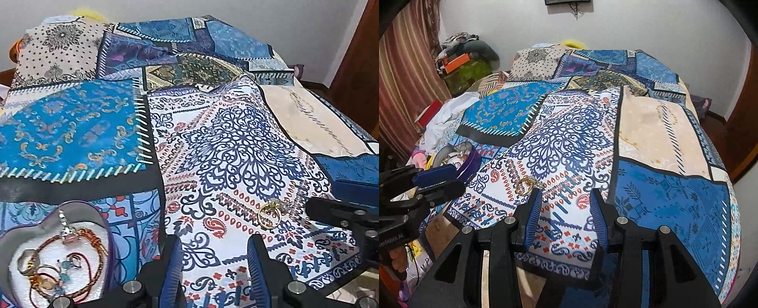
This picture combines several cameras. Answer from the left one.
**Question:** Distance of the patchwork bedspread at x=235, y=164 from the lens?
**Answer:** Roughly 20.5 cm

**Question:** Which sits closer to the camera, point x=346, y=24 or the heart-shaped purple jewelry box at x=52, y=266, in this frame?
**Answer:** The heart-shaped purple jewelry box at x=52, y=266

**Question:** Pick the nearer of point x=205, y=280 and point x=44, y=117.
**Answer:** Point x=205, y=280

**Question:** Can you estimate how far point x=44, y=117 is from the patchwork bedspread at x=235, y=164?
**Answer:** Roughly 25.2 cm

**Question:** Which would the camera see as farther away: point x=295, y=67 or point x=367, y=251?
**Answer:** Point x=295, y=67

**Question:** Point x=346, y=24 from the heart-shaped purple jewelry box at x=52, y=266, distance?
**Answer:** Roughly 242.7 cm

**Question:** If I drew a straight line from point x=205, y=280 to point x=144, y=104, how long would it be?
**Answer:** Roughly 24.6 cm

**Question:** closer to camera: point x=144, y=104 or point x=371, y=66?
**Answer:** Point x=144, y=104

